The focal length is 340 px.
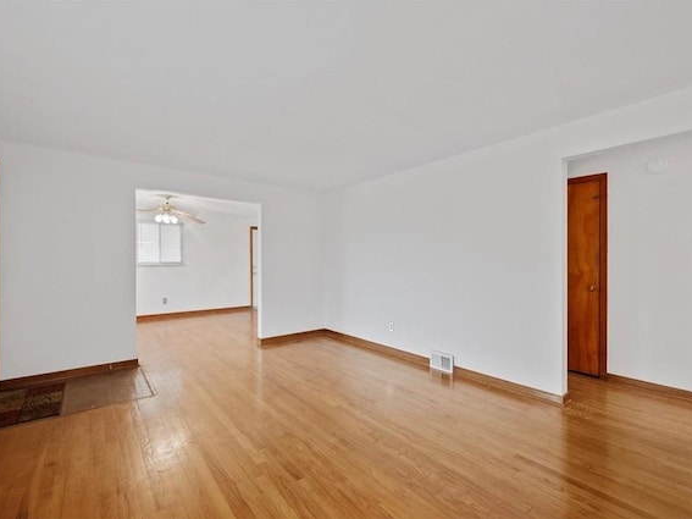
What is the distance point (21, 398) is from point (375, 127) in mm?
4064

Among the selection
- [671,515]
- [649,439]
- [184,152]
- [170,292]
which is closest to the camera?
[671,515]

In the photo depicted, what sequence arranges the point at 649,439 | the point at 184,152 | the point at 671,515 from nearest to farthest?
the point at 671,515 → the point at 649,439 → the point at 184,152

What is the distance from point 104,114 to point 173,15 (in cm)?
157

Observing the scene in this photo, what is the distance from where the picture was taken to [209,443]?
2312 mm

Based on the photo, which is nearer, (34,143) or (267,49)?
(267,49)

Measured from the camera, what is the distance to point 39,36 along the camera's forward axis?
1.76m

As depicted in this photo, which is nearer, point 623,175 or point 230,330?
point 623,175

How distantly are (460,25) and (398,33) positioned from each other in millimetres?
308

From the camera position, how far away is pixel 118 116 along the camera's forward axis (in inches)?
108

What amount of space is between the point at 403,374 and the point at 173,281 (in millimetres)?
5846

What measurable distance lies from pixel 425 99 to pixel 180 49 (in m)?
1.62

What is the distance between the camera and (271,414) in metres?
2.76

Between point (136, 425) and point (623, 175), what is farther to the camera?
point (623, 175)

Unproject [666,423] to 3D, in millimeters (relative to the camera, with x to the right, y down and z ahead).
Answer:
(2463, 1256, 2586)

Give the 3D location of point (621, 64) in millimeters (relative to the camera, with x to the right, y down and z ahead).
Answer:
(1679, -1188, 2053)

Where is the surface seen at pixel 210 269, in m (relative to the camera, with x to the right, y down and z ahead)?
(-3.22, 0.24, 7.99)

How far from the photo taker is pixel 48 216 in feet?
11.8

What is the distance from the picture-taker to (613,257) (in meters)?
3.51

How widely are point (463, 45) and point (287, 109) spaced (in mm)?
1341

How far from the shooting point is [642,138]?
2.54m

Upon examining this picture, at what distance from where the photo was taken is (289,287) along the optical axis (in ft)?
17.8

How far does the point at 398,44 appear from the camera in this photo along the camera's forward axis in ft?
6.01
